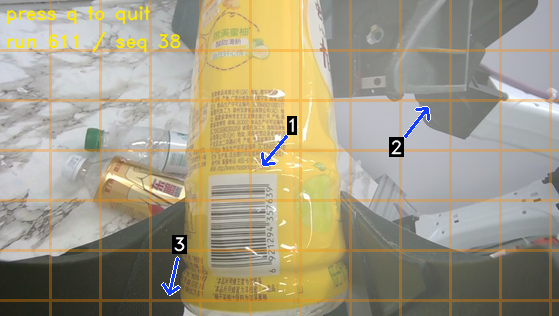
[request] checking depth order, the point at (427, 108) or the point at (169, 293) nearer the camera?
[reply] The point at (169, 293)
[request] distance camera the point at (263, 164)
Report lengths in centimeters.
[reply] 9.0 cm
